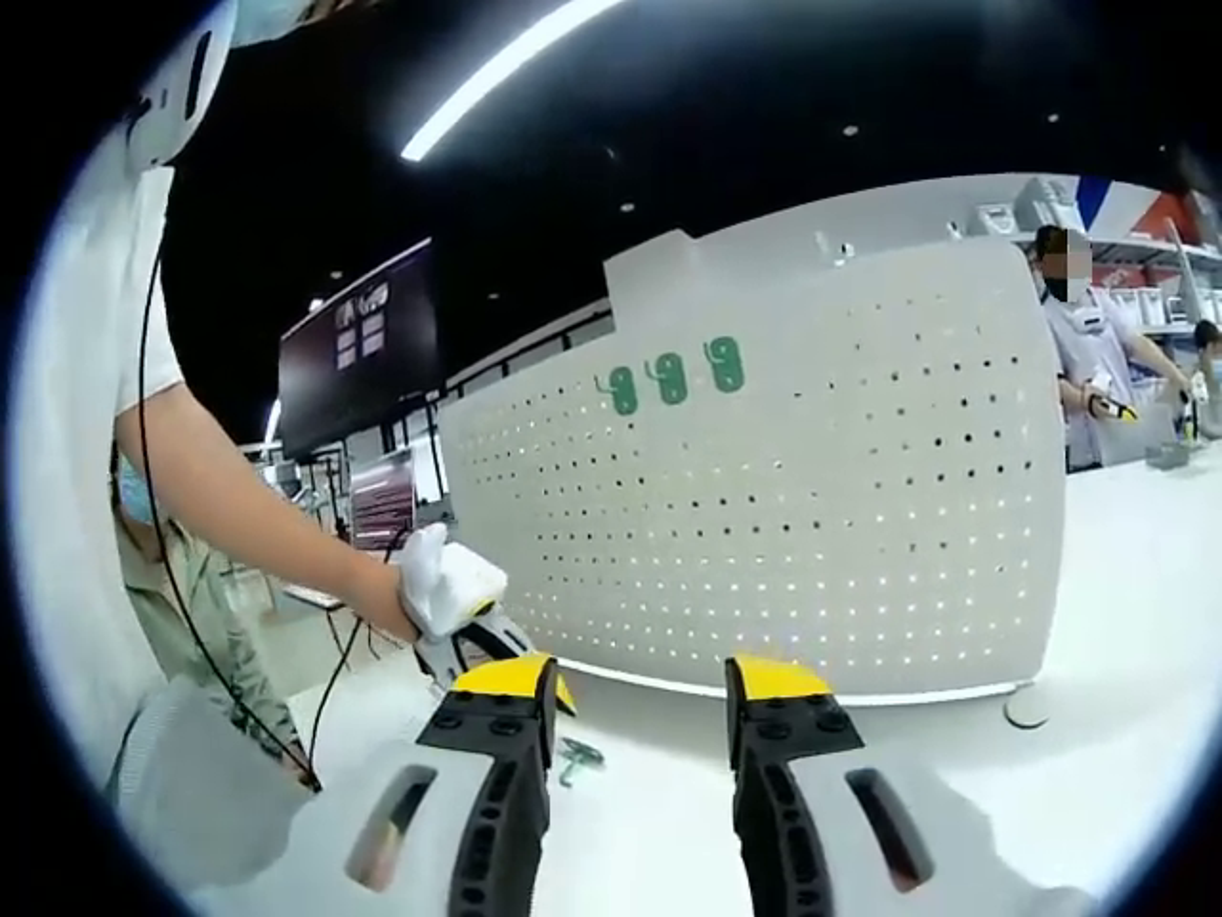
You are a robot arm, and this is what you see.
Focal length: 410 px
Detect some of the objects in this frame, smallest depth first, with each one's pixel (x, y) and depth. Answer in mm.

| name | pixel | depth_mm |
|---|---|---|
| white glove | [443, 587] | 259 |
| white pegboard | [854, 472] | 270 |
| green plastic hook | [577, 753] | 299 |
| green plastic hook | [724, 356] | 311 |
| green plastic hook | [667, 371] | 341 |
| green plastic hook | [621, 388] | 369 |
| black monitor | [354, 363] | 702 |

